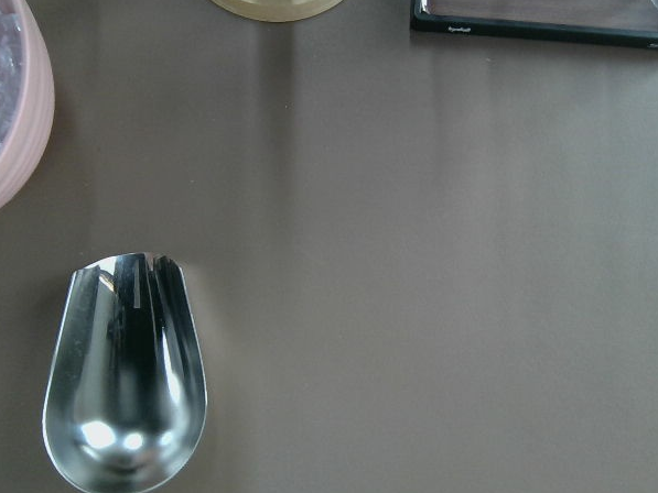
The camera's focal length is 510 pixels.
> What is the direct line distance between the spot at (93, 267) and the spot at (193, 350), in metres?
0.084 meters
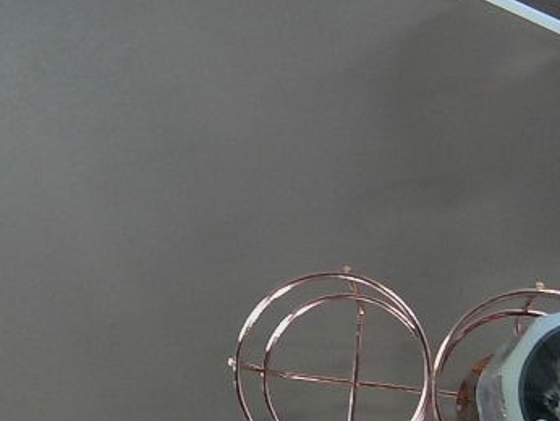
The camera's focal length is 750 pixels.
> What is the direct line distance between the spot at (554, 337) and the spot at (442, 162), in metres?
0.228 meters
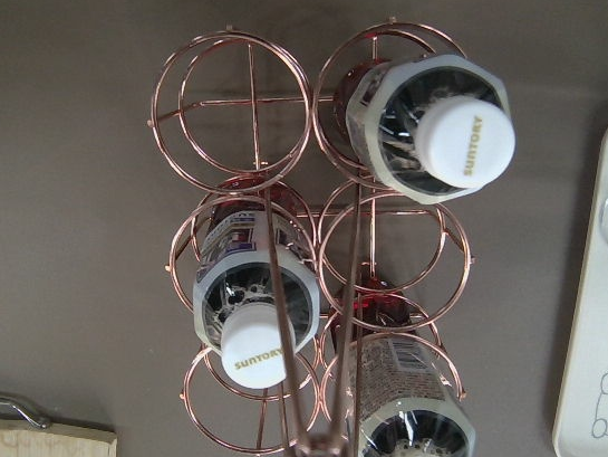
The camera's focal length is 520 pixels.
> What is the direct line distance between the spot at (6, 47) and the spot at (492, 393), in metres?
0.481 meters
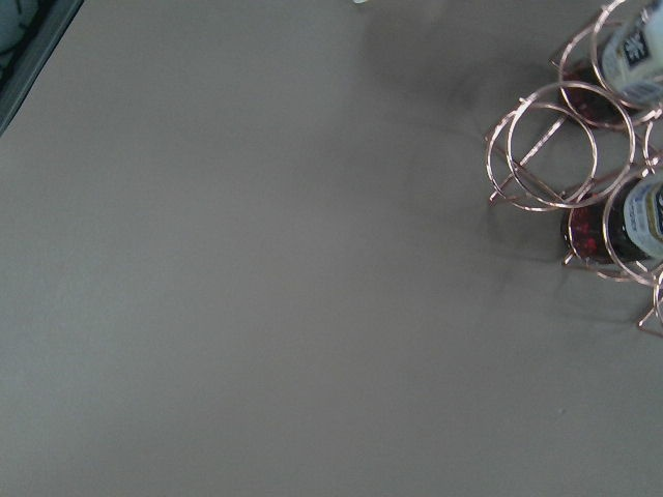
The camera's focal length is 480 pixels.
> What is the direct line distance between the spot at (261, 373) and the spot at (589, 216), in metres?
0.331 meters
